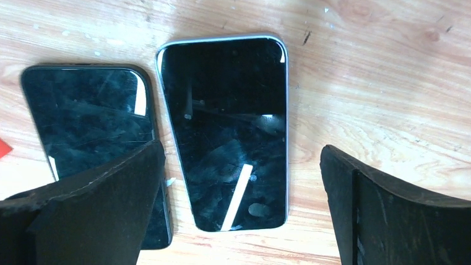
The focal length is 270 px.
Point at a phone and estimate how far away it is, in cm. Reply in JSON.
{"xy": [222, 73], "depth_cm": 14.6}
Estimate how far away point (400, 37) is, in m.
0.149
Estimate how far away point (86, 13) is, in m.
0.138
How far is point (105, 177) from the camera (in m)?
0.093
